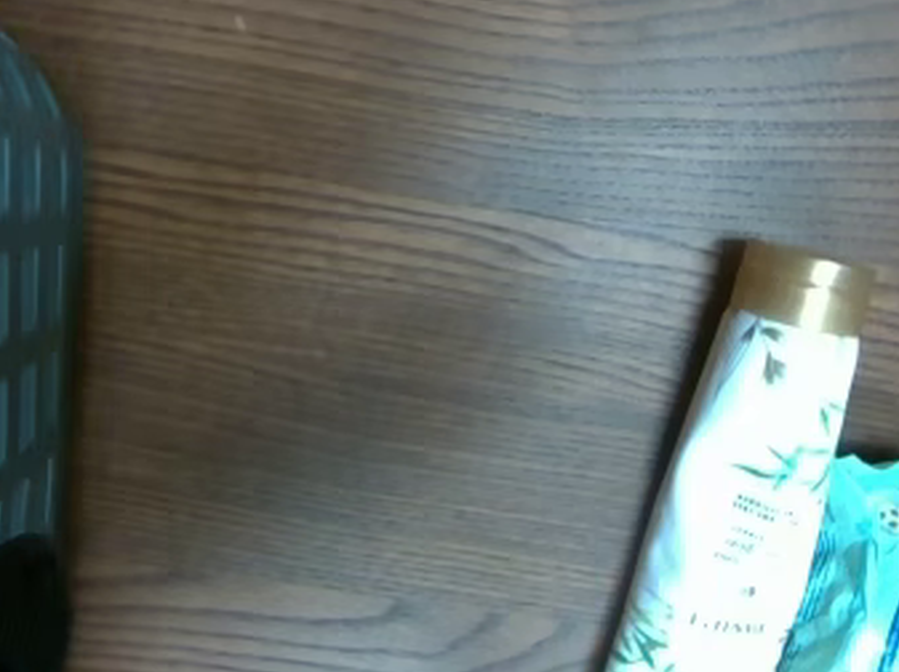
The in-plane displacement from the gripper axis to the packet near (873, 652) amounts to 138 millimeters to the right and 201 millimeters down.
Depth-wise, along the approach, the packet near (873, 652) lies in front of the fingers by 163 millimeters.
